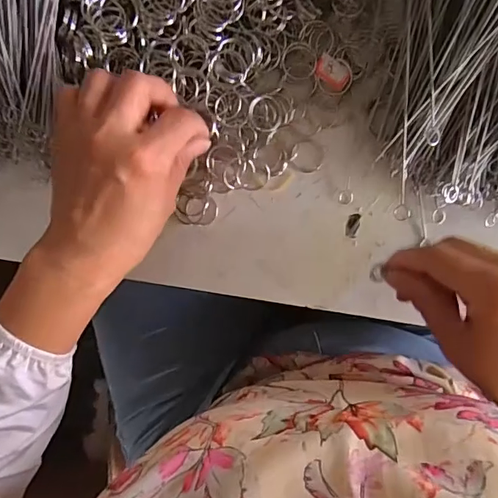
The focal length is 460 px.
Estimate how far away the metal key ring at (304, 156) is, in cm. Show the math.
Endpoints: (289, 157), (324, 157)
True span: about 2.5 cm
Span in pixels = 324 - 289 = 35 px
Depth = focal length * true span / span in pixels = 460 * 2.5 / 35 = 32.9 cm
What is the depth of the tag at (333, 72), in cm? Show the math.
Endpoints: (315, 65), (350, 82)
True span: about 2.7 cm
Span in pixels = sqrt((350 - 315)^2 + (82 - 65)^2) = 39 px
Depth = focal length * true span / span in pixels = 460 * 2.7 / 39 = 31.8 cm
